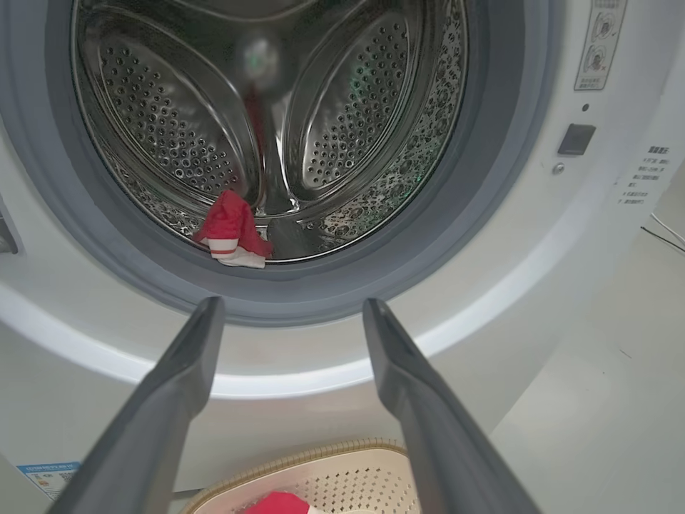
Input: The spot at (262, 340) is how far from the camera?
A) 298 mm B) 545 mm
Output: A
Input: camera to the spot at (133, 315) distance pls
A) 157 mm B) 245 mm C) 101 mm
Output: B
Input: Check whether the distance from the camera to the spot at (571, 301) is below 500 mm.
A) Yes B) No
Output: A
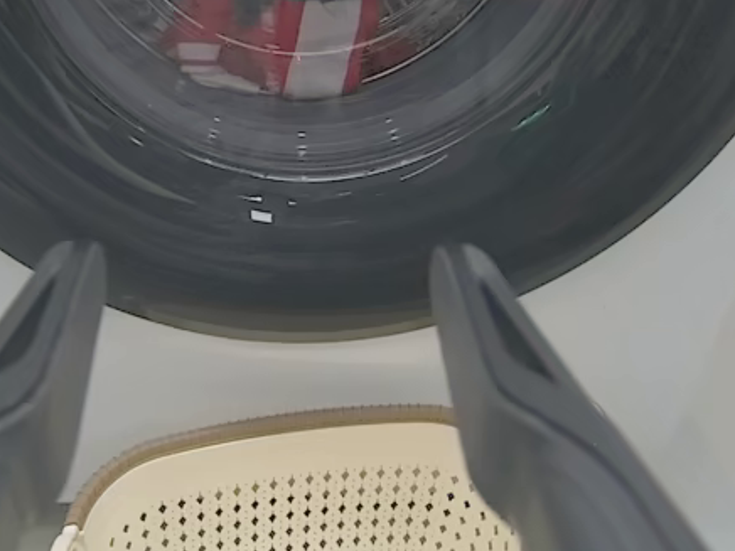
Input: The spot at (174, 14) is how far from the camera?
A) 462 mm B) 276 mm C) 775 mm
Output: A
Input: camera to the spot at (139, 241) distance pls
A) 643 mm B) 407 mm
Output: B
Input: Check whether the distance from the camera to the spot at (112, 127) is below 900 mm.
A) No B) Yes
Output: B
